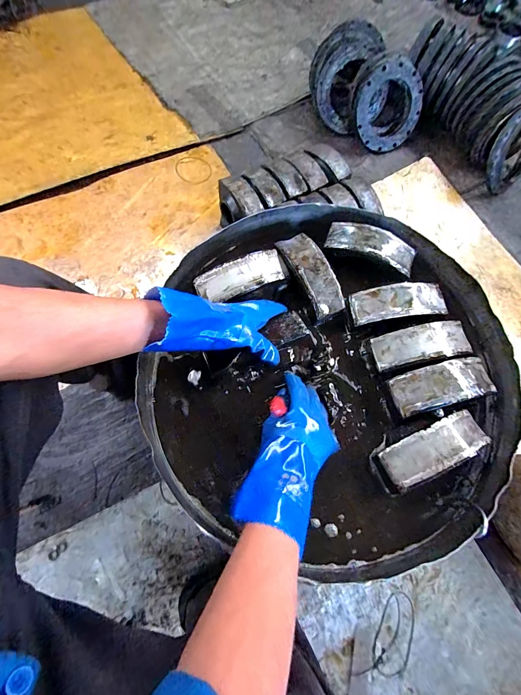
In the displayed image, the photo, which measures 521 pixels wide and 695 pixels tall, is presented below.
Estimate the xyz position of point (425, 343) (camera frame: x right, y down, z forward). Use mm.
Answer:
(259, -6, 490)

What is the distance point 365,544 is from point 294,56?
164.8 centimetres

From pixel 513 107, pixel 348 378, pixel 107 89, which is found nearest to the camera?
pixel 348 378

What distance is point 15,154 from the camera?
1.062 metres

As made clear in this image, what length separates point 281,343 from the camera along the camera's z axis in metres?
0.506

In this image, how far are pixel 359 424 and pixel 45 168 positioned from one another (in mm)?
1216

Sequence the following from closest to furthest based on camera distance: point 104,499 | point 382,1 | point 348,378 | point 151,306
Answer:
1. point 151,306
2. point 348,378
3. point 104,499
4. point 382,1

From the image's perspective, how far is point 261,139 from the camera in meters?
1.162

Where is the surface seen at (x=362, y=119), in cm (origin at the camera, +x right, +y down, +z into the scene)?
(34.8, -78.1, 107.6)

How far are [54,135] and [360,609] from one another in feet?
5.497

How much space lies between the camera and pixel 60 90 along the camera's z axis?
1147 millimetres

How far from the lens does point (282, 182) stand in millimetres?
870

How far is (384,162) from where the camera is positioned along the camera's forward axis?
116.0 cm

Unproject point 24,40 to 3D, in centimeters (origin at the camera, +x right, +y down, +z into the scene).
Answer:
(-94.3, -122.2, 125.1)

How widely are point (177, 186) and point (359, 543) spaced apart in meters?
1.133

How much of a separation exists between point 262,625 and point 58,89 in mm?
1645

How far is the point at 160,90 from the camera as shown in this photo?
1.185 metres

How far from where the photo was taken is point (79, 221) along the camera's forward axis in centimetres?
99.4

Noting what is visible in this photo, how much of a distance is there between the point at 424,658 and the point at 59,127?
1841 mm

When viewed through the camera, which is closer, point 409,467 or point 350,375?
point 409,467

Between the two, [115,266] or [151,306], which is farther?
[115,266]

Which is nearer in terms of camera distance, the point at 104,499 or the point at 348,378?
the point at 348,378

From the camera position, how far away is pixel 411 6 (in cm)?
144.5
